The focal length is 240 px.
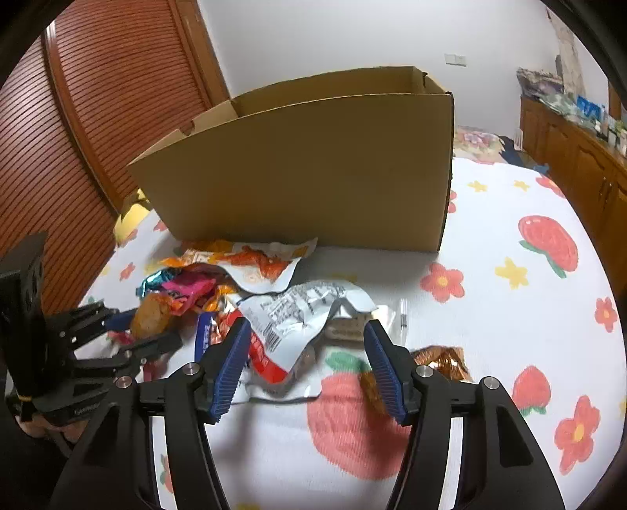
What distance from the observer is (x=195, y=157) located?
165mm

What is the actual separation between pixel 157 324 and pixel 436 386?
192 millimetres

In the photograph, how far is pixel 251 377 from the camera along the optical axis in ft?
0.444

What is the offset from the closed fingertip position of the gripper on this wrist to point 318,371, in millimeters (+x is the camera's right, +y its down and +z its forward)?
(6, 32, 9)

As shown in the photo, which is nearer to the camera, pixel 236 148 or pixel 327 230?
pixel 236 148

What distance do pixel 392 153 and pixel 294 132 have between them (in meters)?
0.059

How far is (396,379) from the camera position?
2.83 inches

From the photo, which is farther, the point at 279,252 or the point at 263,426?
the point at 279,252

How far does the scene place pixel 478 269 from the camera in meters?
0.152

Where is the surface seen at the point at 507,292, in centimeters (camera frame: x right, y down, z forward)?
(14.7, 2.4, 13.1)

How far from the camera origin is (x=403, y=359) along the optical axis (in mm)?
81

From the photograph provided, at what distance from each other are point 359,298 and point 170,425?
0.112m

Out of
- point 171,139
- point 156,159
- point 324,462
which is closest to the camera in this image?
point 324,462

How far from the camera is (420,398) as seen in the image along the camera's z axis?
0.208 ft

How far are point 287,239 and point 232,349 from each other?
13.6 cm

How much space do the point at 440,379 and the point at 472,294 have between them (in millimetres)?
105

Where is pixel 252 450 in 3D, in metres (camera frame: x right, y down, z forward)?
(-0.033, 0.114, 0.109)

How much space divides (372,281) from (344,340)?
0.050m

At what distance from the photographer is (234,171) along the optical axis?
0.168m

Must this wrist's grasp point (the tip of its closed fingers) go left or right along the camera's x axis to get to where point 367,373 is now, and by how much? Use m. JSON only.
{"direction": "right", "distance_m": 0.035}

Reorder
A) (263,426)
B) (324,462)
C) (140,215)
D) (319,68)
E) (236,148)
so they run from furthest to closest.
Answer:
(319,68) → (140,215) → (236,148) → (263,426) → (324,462)

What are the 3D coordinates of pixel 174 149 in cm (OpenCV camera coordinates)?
(-10.9, -9.1, 16.2)

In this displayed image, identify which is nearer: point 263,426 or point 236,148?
point 263,426

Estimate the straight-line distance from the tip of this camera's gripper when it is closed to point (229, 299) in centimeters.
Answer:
7.3

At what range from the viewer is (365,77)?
0.258 m

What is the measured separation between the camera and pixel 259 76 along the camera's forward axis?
5.309 feet

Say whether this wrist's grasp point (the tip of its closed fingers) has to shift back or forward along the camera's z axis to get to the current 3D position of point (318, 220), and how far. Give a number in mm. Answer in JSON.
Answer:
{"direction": "forward", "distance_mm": 56}
